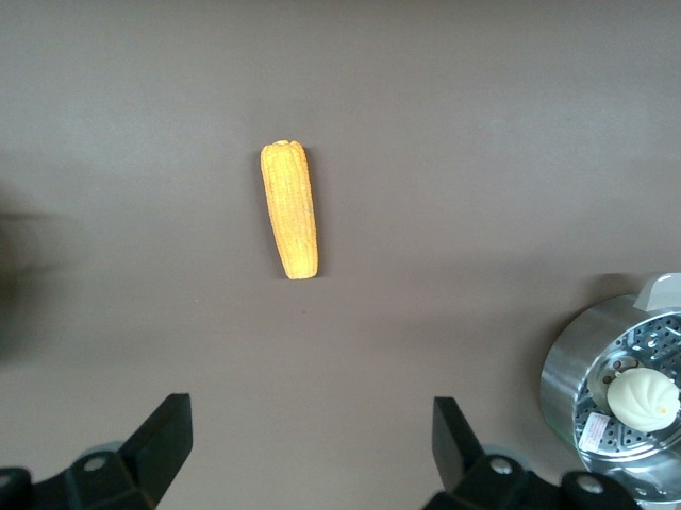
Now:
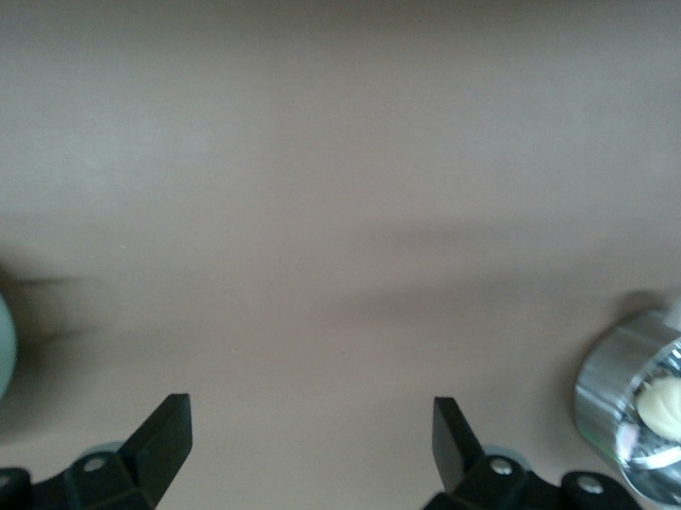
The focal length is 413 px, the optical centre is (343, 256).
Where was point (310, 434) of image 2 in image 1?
[267, 391]
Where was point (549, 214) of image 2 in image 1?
[520, 186]
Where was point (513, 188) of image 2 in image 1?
[483, 157]
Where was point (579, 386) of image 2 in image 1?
[544, 369]
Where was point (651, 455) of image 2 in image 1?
[620, 448]
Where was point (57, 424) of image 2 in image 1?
[26, 357]
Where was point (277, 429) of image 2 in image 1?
[234, 383]
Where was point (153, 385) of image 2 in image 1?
[118, 327]
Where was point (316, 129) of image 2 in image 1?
[288, 86]
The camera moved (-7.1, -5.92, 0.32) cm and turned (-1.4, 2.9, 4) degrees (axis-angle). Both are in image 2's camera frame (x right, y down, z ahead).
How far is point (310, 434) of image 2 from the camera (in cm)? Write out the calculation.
In image 1: (267, 391)
Lens distortion: small
With the camera's turn undone = (267, 391) rotated by (1.4, -2.9, -4) degrees = (255, 387)
Shift in x = 255 - 310 = -55 px
Pixels from centre = 255 - 343 = -88 px
Depth = (focal length * move right - pixels from centre * move ahead) / shift = (413 * (-7.1) - (-88) * 0.32) / (-55) = (-2932.3 - (-28.16)) / (-55) = -2904.14 / (-55) = 52.8 cm
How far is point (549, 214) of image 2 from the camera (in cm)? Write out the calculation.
In image 1: (520, 186)
Lens distortion: small
With the camera's turn undone = (520, 186) rotated by (1.4, -2.9, -4) degrees = (491, 166)
Shift in x = 491 - 549 = -58 px
Pixels from centre = 491 - 343 = 148 px
Depth = (focal length * move right - pixels from centre * move ahead) / shift = (413 * (-7.1) - 148 * 0.32) / (-58) = (-2932.3 - 47.36) / (-58) = -2979.66 / (-58) = 51.4 cm
